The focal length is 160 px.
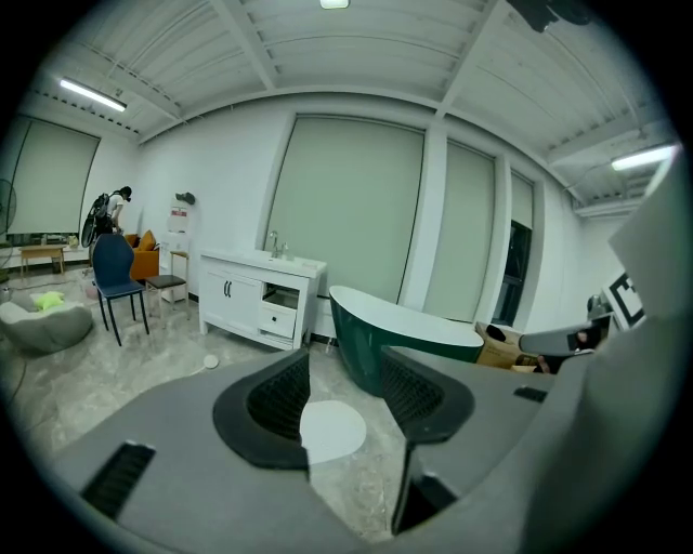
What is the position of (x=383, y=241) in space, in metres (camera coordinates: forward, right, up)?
(1.586, 0.394, 0.307)

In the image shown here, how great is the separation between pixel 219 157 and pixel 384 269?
7.872 ft

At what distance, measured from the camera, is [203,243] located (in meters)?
1.58

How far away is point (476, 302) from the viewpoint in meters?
1.57

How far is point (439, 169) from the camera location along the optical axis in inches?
53.93

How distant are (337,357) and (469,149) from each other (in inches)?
108.79

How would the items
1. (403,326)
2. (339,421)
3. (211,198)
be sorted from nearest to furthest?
1. (339,421)
2. (403,326)
3. (211,198)

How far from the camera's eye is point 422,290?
4.890 ft

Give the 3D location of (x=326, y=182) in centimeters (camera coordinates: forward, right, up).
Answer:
(155.7, -18.5, 93.6)

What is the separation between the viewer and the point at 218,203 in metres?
1.52

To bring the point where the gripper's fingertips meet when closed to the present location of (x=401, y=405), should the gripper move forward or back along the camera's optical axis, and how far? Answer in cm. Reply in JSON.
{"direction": "back", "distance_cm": 3.8}

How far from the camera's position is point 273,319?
1.11 metres

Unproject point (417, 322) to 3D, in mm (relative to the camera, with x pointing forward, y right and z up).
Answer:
(1347, 651, -452)

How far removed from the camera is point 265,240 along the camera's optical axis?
1.66m

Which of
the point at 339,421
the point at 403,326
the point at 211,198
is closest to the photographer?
the point at 339,421

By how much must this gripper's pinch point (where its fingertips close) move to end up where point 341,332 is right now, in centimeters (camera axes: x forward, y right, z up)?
(89.1, -2.6, -33.2)

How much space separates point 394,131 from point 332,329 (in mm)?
2281

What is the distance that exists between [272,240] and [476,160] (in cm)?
253.9

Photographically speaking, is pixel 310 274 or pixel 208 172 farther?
pixel 208 172

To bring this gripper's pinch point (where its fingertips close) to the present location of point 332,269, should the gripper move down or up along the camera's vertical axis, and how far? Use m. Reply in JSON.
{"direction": "up", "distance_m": 0.079}

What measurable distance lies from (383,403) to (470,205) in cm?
207.7

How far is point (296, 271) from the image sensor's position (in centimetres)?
105.6

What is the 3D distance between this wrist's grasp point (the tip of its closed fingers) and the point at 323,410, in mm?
1077

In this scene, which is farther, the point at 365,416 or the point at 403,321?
the point at 403,321

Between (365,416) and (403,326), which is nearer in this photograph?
(365,416)

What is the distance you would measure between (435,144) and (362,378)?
2.30 m

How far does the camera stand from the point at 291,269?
3.467 ft
